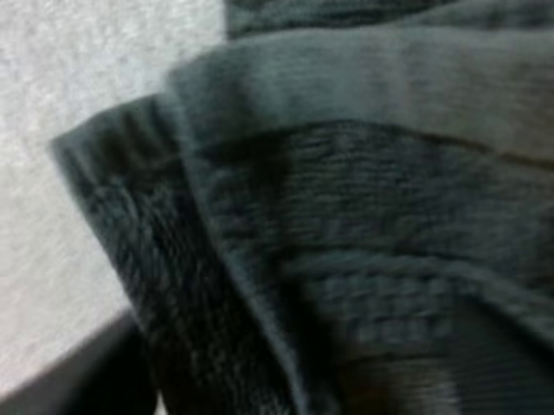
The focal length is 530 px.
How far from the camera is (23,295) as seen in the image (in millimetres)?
205

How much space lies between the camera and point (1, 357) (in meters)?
0.226

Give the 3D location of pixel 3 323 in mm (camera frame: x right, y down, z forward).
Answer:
(-114, 44, 216)

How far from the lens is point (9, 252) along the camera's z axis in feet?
0.651

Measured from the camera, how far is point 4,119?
175mm

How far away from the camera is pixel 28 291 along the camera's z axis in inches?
7.98

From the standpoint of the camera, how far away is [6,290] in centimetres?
20.8

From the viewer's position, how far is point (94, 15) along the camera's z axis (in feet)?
0.486

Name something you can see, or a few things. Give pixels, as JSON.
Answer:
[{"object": "layered towel folds", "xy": [346, 217]}]

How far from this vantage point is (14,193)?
0.186 m
